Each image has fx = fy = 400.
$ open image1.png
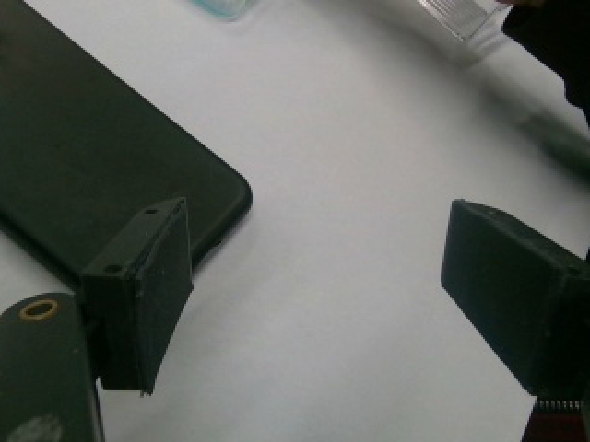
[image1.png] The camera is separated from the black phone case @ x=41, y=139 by 0.141 m.
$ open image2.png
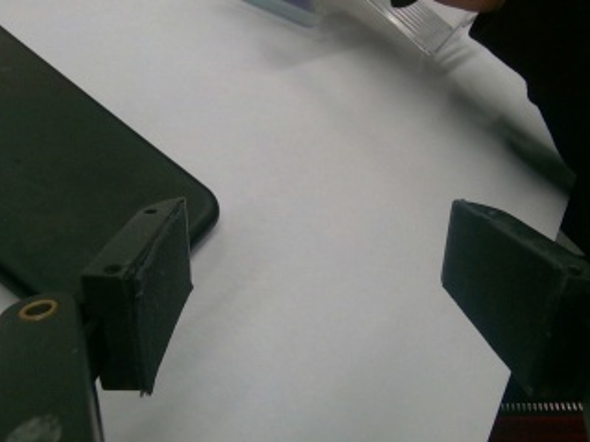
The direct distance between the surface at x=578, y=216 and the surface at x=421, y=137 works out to 0.176 m.
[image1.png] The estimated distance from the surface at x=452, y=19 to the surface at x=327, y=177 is 0.267 m.
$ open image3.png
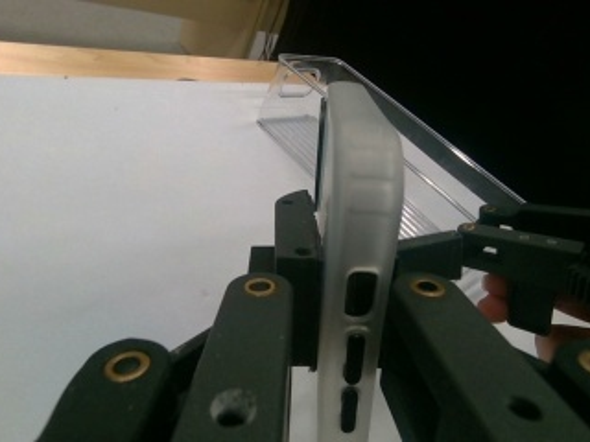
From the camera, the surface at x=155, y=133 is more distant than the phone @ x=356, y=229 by 0.268 m.
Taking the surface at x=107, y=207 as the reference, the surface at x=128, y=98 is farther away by 0.099 m.
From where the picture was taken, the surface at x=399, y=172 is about 0.069 m away.
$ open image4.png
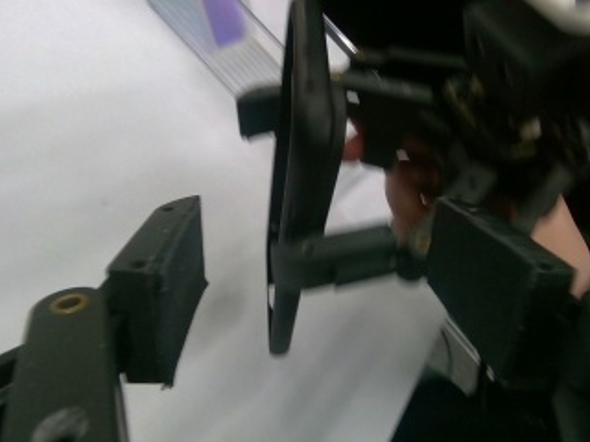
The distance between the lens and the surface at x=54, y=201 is 0.240 m.
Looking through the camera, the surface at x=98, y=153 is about 0.272 m away.
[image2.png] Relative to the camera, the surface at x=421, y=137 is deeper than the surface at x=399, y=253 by 0.073 m.
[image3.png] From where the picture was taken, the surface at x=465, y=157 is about 0.380 m away.
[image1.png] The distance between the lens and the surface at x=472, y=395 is 0.178 m.
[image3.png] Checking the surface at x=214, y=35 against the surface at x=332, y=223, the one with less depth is the surface at x=332, y=223.
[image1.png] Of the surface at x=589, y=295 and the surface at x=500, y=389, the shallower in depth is the surface at x=589, y=295.
